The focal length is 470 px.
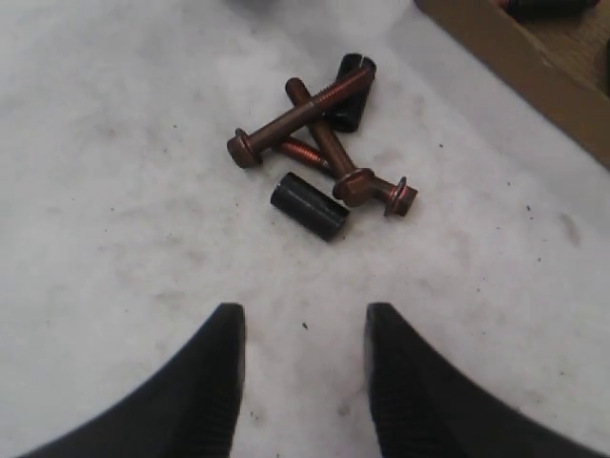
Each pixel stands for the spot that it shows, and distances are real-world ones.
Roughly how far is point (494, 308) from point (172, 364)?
0.551 feet

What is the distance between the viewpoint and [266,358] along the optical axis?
20.5 centimetres

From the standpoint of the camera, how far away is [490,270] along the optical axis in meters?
0.216

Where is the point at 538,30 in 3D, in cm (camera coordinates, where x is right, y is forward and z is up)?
(12.1, 24.4, 9.3)

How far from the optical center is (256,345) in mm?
206

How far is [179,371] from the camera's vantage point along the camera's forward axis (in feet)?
0.273

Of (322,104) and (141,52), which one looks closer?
(322,104)

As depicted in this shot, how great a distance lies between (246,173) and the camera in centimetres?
22.5

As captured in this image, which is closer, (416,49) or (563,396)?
(563,396)

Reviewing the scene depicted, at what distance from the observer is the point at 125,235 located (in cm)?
21.7

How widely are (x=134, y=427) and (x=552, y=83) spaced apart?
221 mm

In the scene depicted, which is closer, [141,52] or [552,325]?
[552,325]

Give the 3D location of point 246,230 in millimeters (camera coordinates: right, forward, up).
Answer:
(-27, 218, -10)

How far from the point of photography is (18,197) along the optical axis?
0.219 meters

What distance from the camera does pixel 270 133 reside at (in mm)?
215

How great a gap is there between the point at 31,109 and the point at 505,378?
253 millimetres

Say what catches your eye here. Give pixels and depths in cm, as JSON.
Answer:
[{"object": "bolts", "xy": [286, 121], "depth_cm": 21.3}]

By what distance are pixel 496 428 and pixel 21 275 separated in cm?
21.1
